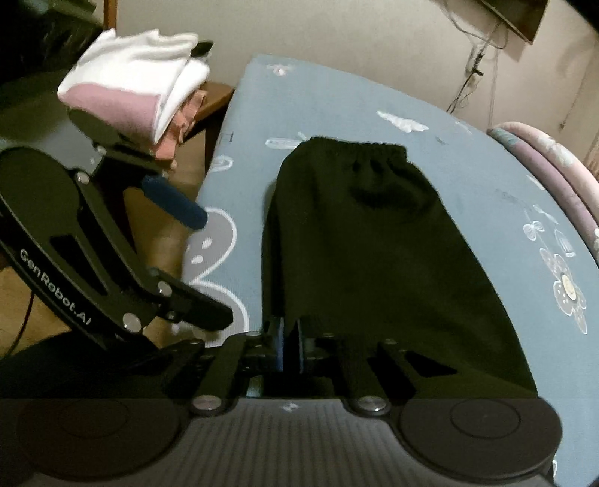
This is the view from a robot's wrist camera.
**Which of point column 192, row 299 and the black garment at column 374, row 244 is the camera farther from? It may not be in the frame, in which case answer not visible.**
The black garment at column 374, row 244 sits farther back.

